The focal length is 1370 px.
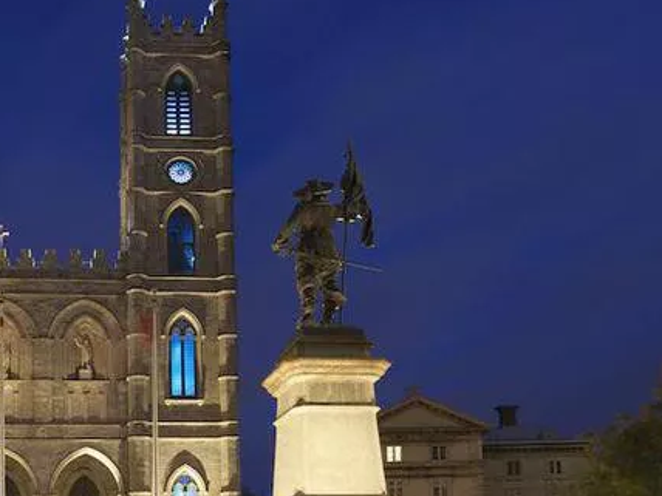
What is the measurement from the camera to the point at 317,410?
15.3 m

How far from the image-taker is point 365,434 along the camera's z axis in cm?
1535

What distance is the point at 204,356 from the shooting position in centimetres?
6379

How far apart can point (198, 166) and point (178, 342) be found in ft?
29.2

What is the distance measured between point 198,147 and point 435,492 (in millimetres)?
20282

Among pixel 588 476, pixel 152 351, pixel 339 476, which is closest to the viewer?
pixel 339 476

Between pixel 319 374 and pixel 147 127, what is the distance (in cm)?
5258

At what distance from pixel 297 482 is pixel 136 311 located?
48.6 m

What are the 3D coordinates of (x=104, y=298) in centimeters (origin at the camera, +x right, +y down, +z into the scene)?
(-1072, 240, 6424)

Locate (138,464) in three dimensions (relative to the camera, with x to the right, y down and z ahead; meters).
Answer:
(-8.73, 9.83, 61.39)

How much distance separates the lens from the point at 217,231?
65.3 meters

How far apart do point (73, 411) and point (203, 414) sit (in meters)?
6.07

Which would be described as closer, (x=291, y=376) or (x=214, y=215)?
(x=291, y=376)

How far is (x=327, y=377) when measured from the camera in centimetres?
1543

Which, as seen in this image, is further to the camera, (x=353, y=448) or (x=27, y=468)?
(x=27, y=468)

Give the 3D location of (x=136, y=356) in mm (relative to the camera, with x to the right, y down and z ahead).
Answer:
(-8941, 4980, 62573)

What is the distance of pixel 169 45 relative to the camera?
6828cm

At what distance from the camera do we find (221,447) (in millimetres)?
62524

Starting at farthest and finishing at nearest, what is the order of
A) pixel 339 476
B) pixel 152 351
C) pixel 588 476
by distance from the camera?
pixel 152 351
pixel 588 476
pixel 339 476

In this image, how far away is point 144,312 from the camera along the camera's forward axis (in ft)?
207

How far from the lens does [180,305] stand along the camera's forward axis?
6409cm

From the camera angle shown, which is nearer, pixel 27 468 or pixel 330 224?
pixel 330 224

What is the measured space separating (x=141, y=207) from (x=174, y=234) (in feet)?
6.89
